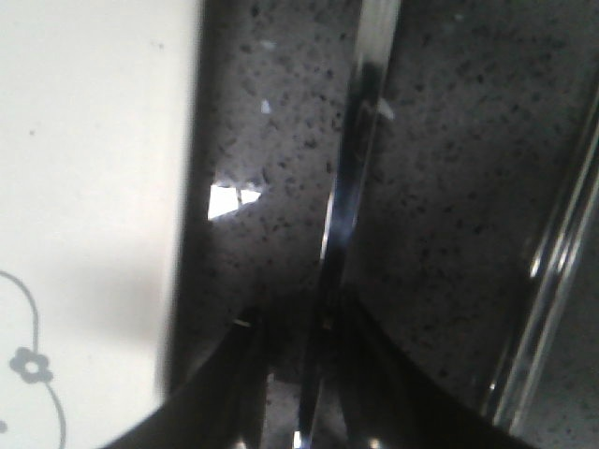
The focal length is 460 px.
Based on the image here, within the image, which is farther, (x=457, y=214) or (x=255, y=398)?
(x=457, y=214)

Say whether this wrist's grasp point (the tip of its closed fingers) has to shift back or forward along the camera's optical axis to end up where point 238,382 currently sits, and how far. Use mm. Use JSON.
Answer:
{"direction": "back", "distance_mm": 37}

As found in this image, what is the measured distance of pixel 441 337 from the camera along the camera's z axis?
0.414 ft

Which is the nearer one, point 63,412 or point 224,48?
point 224,48

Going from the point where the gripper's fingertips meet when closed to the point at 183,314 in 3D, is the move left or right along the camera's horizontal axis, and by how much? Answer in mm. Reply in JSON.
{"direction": "left", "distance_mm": 34}

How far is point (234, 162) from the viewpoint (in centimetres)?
11.5

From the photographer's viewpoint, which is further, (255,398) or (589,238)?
(589,238)

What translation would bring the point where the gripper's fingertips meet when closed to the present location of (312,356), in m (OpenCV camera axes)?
(0.001, 0.008, 0.011)

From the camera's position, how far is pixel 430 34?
10.8 centimetres

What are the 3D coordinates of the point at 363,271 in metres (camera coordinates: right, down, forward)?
(0.018, 0.015, 0.122)

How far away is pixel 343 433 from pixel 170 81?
0.350 ft

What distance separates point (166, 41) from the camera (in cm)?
10.7

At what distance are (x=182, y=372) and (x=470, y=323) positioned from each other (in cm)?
8.0

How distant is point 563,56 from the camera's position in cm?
10.9

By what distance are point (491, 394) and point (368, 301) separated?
0.146ft

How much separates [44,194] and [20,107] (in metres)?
0.022

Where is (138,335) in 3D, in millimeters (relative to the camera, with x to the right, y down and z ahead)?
(-43, 33, 125)

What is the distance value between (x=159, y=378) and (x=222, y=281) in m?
0.033

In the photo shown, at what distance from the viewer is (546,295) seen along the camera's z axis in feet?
0.401

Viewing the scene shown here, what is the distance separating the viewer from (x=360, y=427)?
0.092 metres

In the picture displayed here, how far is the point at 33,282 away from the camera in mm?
123

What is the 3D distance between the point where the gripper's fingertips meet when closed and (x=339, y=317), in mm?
12

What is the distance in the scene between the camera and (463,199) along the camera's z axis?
11.7 cm

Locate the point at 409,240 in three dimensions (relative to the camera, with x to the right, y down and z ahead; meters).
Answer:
(0.029, 0.007, 0.120)

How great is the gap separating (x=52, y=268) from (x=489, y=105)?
11.8 centimetres
